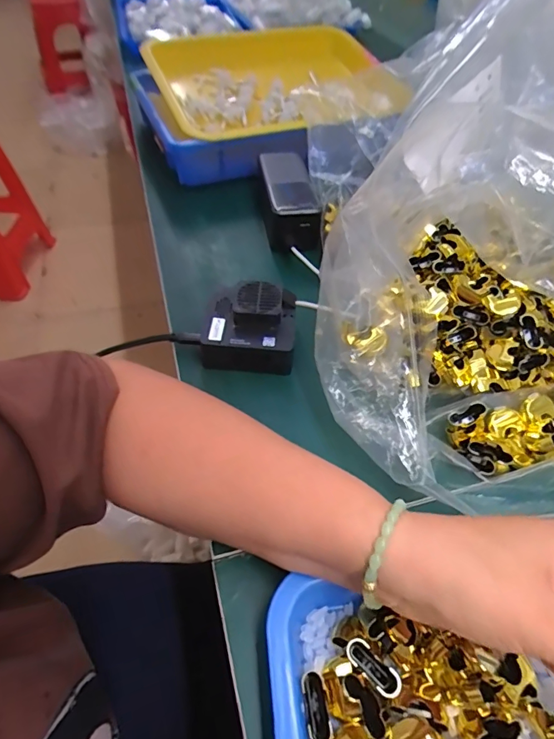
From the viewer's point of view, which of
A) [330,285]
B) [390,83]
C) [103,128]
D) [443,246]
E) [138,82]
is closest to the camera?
[330,285]

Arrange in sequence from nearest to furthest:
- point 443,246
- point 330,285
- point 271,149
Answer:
point 330,285
point 443,246
point 271,149

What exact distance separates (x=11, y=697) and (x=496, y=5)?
50.5 centimetres

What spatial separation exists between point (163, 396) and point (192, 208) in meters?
0.33

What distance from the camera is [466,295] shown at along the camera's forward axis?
375 millimetres

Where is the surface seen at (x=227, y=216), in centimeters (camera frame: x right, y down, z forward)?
(-6.0, -18.5, 52.8)

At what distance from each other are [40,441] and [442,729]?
0.843 ft

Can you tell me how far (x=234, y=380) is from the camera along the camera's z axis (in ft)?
1.27

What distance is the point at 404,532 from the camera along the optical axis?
212 mm

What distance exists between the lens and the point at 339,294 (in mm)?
374

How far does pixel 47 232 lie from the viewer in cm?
157.0

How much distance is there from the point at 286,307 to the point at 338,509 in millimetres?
199

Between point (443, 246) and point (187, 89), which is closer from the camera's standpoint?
point (443, 246)

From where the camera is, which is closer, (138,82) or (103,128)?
(138,82)

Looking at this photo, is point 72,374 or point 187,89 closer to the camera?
point 72,374

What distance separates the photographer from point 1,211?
5.136ft

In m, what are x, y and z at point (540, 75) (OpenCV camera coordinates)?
(0.267, -0.298, 0.442)

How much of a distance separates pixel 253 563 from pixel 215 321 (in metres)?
0.19

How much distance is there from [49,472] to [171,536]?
0.60 meters

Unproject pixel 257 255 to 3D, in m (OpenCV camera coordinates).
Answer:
(-0.021, -0.128, 0.487)

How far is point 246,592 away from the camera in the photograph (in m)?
0.27

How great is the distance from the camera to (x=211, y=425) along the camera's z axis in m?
0.26

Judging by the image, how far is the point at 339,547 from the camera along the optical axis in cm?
21.8
